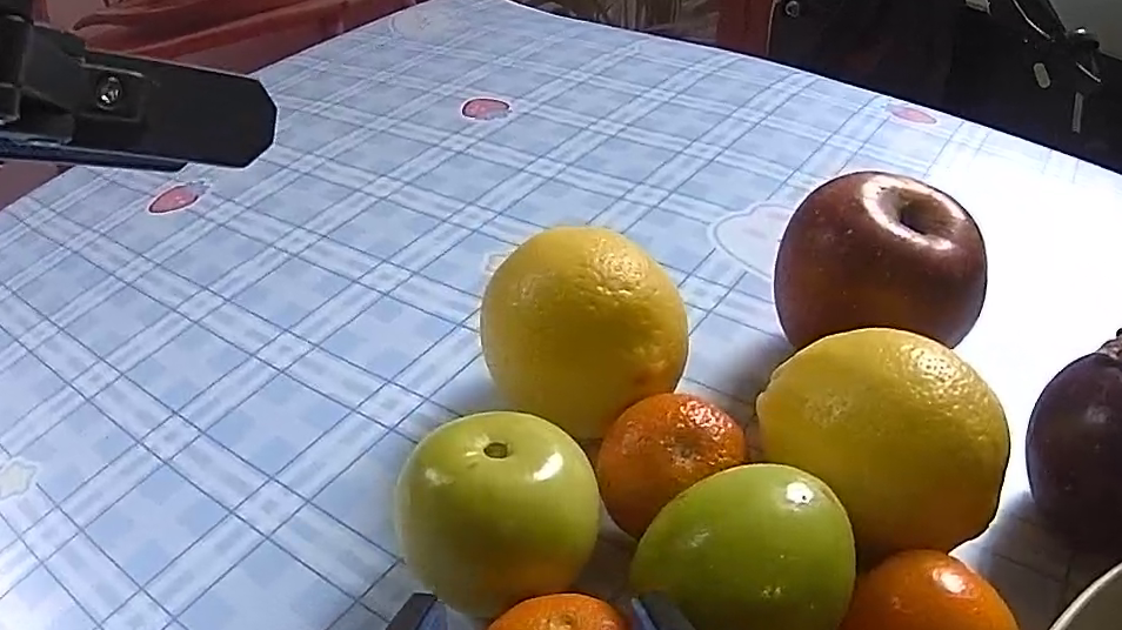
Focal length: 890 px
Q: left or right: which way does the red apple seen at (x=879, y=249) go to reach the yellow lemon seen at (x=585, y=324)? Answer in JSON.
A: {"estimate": "left"}
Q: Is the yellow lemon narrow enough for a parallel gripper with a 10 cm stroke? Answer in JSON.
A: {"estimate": true}
